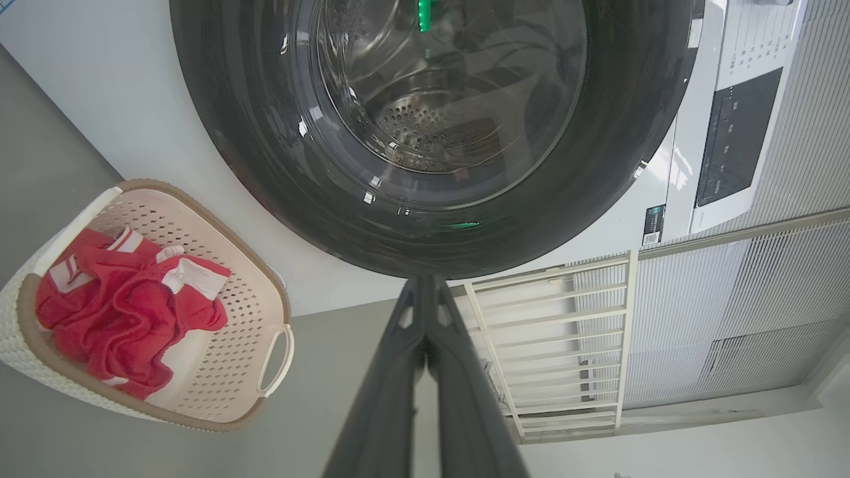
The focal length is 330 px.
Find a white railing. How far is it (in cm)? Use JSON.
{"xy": [564, 332], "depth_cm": 179.1}
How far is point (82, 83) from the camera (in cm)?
41.8
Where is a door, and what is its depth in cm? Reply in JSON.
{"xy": [265, 153], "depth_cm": 40.7}
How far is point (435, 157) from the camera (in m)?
0.47
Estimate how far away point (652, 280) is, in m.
1.65
